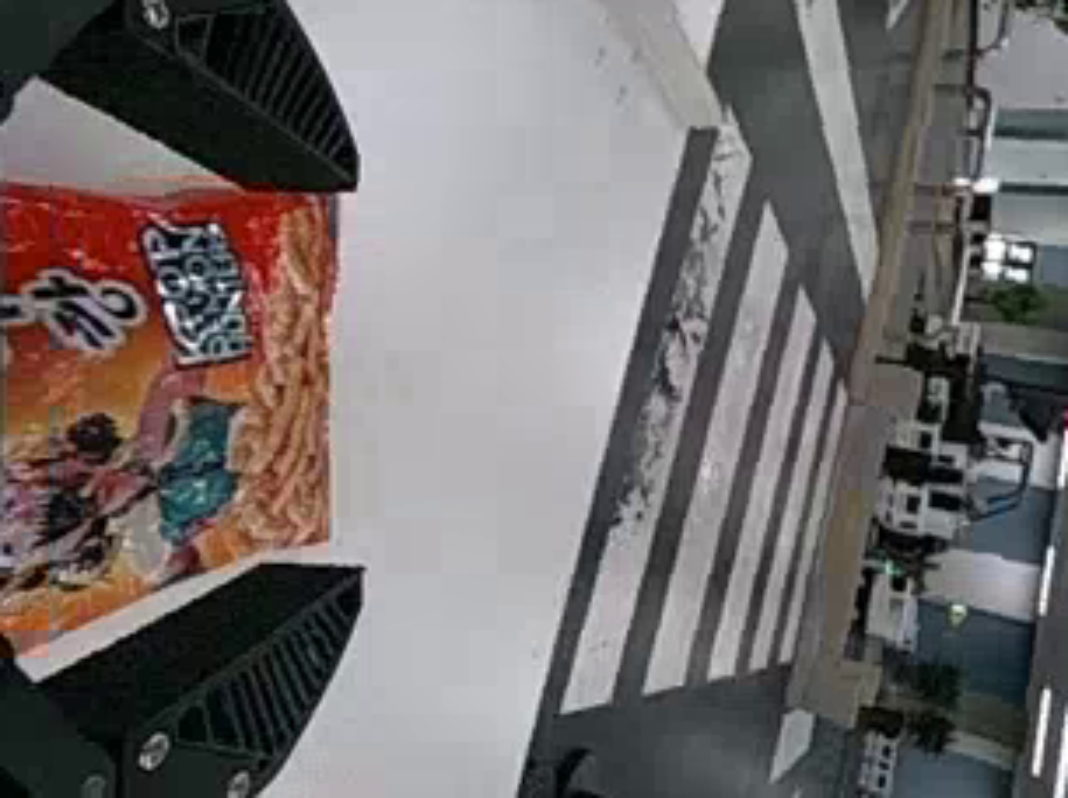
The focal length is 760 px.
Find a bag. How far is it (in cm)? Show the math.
Pixel: (180, 379)
Opposite edges: (164, 587), (168, 192)
Span in the image = √((168 − 164)² + (587 − 192)²) = 395 px
Physical span ≈ 14.6 cm
Depth = focal length × physical span / span in the image = 760 × 14.6 / 395 = 28.1 cm
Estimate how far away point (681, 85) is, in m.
0.684
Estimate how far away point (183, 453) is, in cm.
27.3
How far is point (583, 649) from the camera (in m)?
2.504
